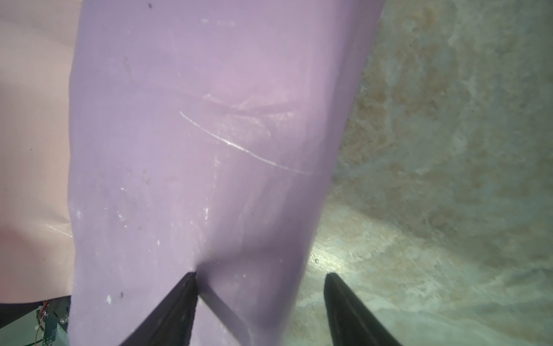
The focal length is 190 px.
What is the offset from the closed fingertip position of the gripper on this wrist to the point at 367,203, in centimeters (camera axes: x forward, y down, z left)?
(3.3, -3.2, -7.0)

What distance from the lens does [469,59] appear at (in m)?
0.099

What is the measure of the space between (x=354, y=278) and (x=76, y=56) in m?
0.208

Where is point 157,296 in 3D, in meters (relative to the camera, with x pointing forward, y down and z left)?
(0.101, 0.060, 0.054)

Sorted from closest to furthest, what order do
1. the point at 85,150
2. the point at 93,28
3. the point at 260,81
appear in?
the point at 260,81 < the point at 93,28 < the point at 85,150

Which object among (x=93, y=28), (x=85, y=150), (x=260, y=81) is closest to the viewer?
(x=260, y=81)

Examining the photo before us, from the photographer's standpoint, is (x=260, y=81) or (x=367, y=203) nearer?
(x=260, y=81)

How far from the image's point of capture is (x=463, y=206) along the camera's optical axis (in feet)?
0.357

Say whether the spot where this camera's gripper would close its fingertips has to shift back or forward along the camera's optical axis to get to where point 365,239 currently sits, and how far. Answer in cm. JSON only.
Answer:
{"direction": "forward", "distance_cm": 3.7}

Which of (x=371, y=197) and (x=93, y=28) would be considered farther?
(x=371, y=197)

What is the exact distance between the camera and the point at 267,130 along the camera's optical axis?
65 mm

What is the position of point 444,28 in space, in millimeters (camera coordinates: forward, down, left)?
(101, -71, -96)

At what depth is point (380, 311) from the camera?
134 millimetres

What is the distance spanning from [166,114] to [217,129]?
25 mm

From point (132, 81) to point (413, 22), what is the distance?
14.6cm

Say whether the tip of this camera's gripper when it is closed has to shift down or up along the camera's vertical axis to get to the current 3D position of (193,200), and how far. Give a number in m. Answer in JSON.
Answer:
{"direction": "up", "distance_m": 0.040}

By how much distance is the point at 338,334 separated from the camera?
80 mm

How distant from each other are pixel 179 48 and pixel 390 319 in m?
0.191

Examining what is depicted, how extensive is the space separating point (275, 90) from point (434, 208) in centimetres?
12.0

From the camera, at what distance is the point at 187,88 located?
0.238 ft

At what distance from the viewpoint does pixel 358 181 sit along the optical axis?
0.128 meters

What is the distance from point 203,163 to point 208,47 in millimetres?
38

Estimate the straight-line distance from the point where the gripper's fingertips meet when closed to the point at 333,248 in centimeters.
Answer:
7.0

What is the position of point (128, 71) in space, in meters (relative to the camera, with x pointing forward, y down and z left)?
(0.083, -0.041, 0.057)

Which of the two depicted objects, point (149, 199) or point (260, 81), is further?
point (149, 199)

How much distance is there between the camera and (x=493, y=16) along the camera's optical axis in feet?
0.309

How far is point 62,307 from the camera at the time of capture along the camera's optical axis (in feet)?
1.040
